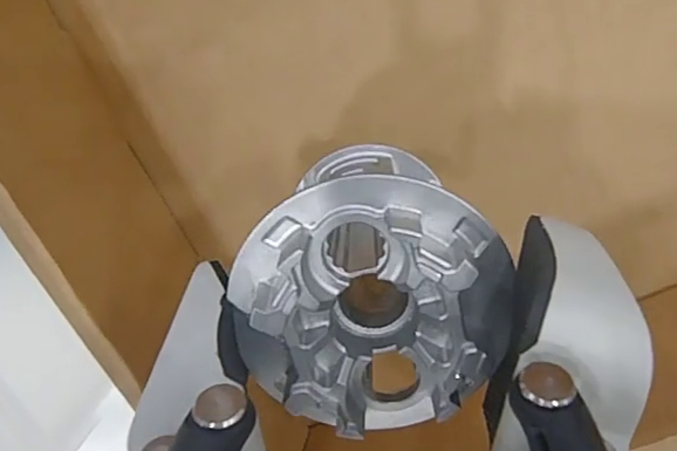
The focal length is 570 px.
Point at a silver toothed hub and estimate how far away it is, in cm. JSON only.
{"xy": [371, 295], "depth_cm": 11.4}
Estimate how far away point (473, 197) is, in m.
0.184
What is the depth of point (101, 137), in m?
0.176
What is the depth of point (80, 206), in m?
0.155
